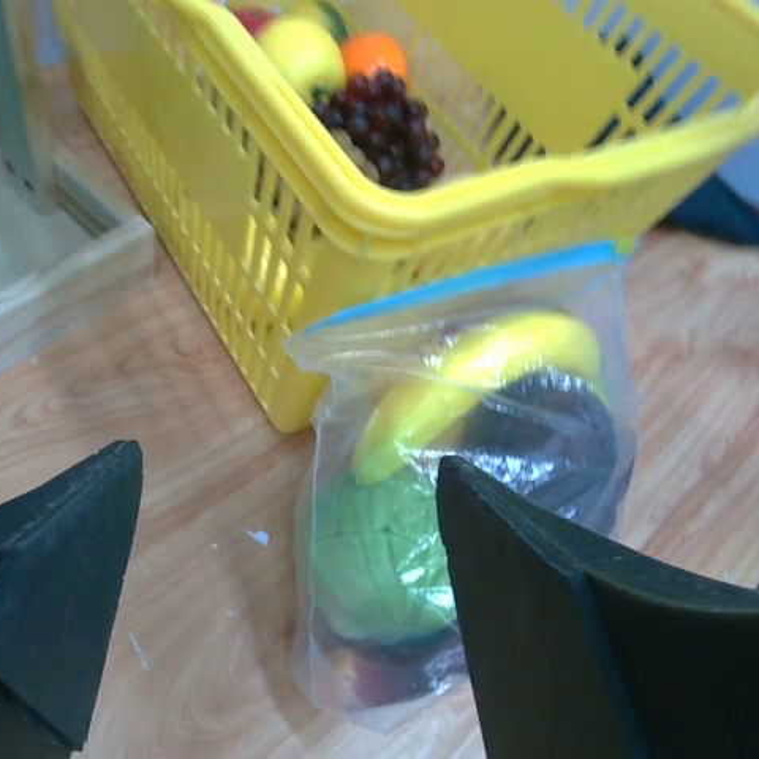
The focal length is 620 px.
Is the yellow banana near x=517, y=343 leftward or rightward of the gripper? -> Right, that's it.
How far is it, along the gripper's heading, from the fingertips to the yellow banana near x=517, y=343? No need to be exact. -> Roughly 13 cm ahead of the tips.
